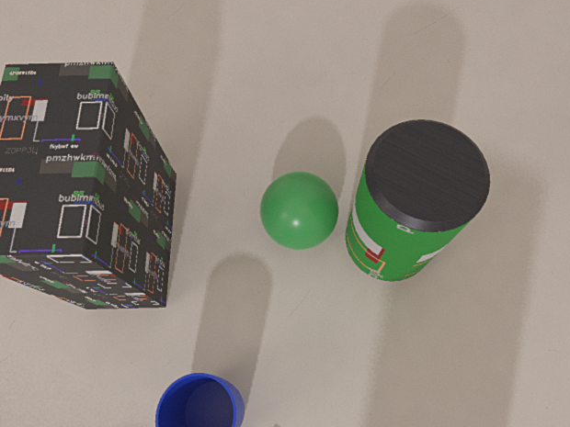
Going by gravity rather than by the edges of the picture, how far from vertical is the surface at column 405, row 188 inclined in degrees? 90
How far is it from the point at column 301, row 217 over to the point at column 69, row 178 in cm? 14.2
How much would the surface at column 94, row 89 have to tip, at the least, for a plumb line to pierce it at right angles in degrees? 0
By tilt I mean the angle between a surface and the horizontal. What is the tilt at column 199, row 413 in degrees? 0
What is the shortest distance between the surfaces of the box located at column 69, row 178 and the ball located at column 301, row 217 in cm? 7.0
